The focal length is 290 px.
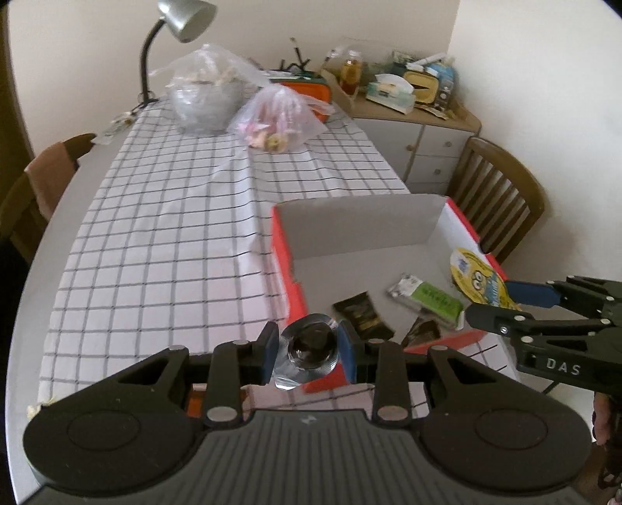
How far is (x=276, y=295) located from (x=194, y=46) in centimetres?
94.5

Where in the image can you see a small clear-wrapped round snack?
(309, 345)

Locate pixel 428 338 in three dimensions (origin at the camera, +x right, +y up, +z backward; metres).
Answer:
(0.152, -0.101, -0.338)

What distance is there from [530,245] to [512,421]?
1.113 m

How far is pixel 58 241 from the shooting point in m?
0.399

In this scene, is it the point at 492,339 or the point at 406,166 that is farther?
the point at 406,166

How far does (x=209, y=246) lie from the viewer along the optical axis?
43.7cm

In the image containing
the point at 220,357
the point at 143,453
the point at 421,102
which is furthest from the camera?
the point at 421,102

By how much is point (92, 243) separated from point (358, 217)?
0.453m

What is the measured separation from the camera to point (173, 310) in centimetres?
35.8

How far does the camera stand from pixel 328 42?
0.879 m

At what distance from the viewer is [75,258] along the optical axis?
383 millimetres

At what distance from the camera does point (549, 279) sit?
0.773 m

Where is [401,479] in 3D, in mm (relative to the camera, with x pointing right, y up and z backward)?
(17, -40, -40)

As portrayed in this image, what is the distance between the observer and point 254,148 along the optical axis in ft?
2.110

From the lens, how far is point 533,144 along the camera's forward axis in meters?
0.745

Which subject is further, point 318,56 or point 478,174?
point 478,174

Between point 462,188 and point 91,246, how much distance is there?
127.5cm
